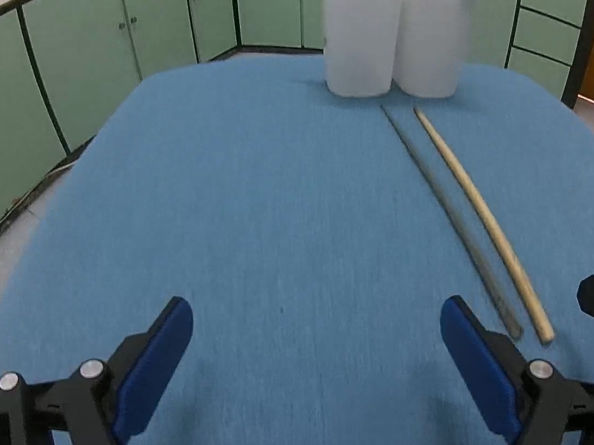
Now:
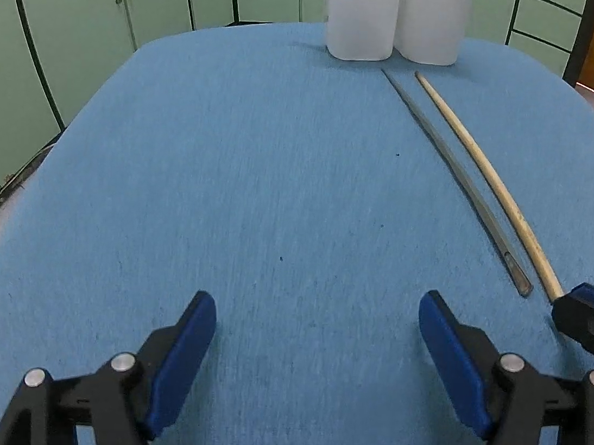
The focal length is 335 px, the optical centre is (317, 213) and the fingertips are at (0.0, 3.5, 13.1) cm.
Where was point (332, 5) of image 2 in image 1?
[330, 43]
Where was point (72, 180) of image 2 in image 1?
[81, 221]
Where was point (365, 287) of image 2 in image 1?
[363, 334]
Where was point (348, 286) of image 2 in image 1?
[346, 334]
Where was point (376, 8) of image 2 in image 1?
[373, 44]
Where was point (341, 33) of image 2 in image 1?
[340, 70]
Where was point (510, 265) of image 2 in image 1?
[502, 310]
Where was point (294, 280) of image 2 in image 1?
[294, 329]
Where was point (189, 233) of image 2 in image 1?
[194, 277]
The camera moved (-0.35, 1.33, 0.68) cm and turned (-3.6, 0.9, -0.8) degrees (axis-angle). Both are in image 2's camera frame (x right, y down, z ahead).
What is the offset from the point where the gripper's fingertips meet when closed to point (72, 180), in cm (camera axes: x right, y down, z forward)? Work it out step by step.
In image 1: (81, 221)
Lens distortion: too large to triangulate
Estimated depth ≈ 18.7 cm
Right of the camera ≈ -17.1 cm
Down from the camera ≈ -2.3 cm
Offset = (right, down, depth) − fingertips = (-17.1, -2.3, 18.7) − (0.0, 3.5, 13.1) = (-17.1, -5.8, 5.6) cm
Would the fingertips close on that exact spot? no
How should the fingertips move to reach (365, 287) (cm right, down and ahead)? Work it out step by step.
In image 1: (363, 334)
Lens distortion: too large to triangulate
Estimated depth ≈ 14.0 cm
Right of the camera = (x − centre x) × depth / focal length = (365 − 317) × 14.0 / 335 = 2.0 cm
Down from the camera = (y − centre y) × depth / focal length = (287 − 213) × 14.0 / 335 = 3.1 cm
Offset = (right, down, depth) − fingertips = (2.0, 3.1, 14.0) − (0.0, 3.5, 13.1) = (2.0, -0.4, 0.9) cm
Would the fingertips close on that exact spot? maybe
